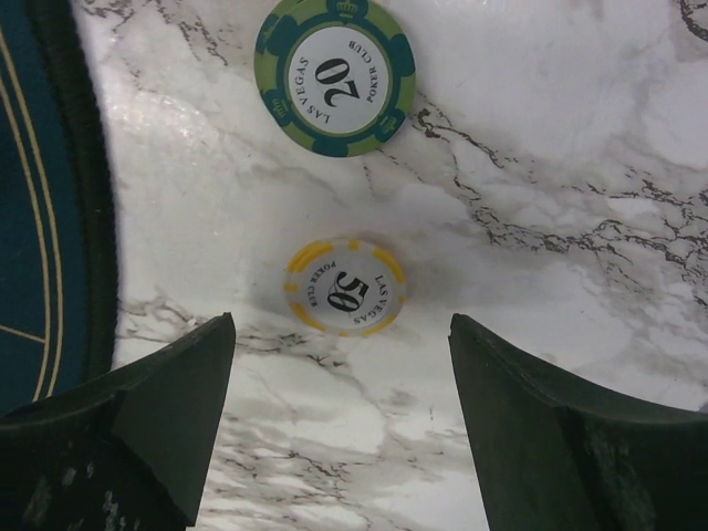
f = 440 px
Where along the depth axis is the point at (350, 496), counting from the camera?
0.230 m.
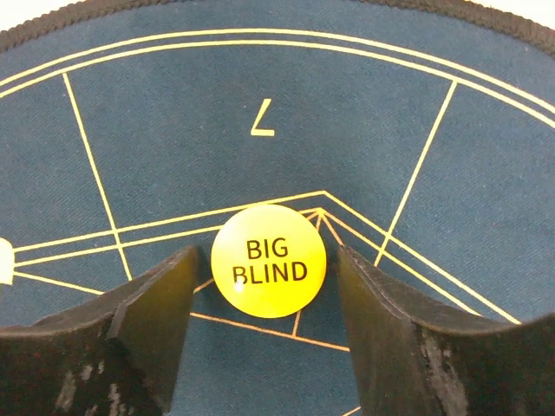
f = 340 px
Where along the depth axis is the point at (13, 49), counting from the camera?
0.151 m.
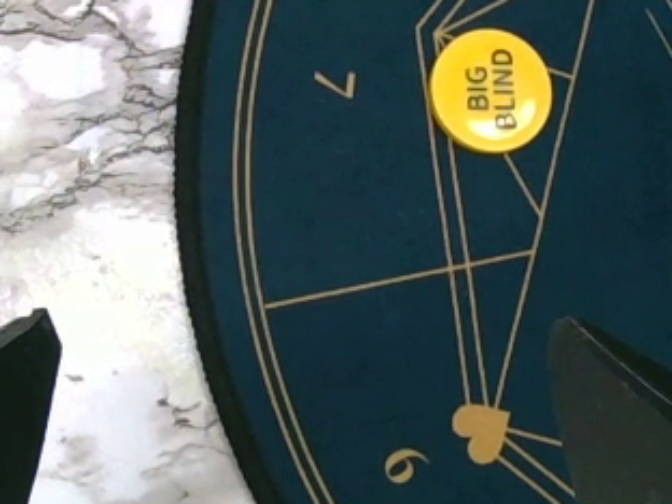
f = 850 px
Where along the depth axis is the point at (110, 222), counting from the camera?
0.317 m.
